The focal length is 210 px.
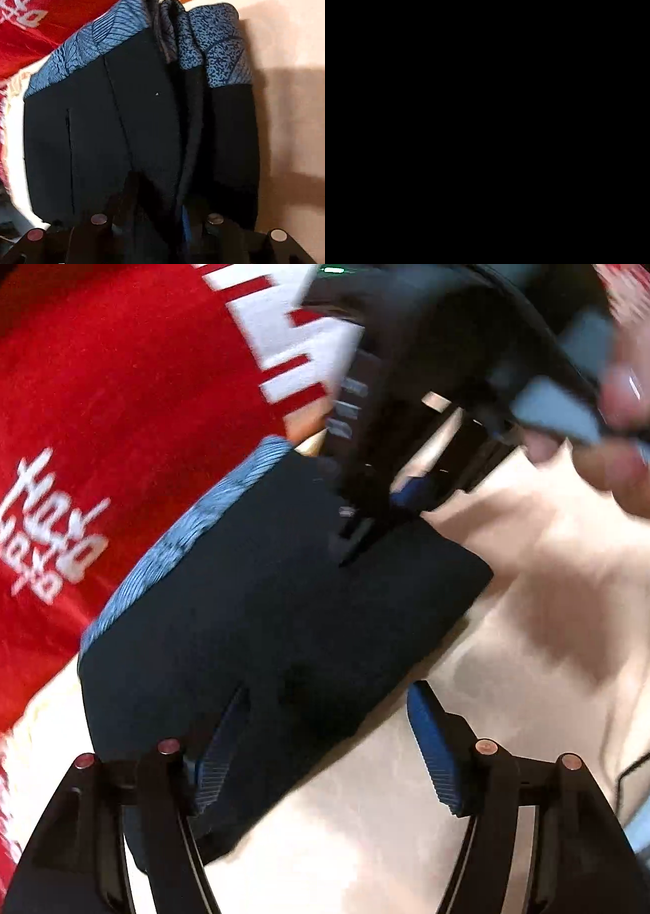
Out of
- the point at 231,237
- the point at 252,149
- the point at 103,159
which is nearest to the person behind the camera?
the point at 231,237

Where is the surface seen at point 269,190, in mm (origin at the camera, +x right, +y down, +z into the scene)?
(72, 40, 126)

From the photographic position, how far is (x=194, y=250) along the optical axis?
69mm

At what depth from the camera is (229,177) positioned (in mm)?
109

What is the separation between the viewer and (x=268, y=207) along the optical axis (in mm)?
127

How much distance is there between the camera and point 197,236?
7.6cm

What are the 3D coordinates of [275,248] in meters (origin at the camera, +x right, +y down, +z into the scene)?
(0.041, 0.042, 0.060)

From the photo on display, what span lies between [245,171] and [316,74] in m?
0.075

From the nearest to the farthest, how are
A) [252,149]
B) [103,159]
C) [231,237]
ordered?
[231,237]
[252,149]
[103,159]

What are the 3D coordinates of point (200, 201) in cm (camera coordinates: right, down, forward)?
(1.8, 3.3, 9.7)

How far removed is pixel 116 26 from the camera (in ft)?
0.398

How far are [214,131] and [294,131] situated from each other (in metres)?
0.055

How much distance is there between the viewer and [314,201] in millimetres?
105

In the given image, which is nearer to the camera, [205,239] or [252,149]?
[205,239]

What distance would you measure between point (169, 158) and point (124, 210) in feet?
0.127

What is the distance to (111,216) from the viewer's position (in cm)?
8.2

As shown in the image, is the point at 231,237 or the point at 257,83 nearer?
the point at 231,237

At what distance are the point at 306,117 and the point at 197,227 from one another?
3.65 inches

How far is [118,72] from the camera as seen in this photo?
12.7 cm

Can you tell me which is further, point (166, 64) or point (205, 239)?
point (166, 64)

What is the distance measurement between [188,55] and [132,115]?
4.8cm

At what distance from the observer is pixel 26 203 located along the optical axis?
48.6 cm
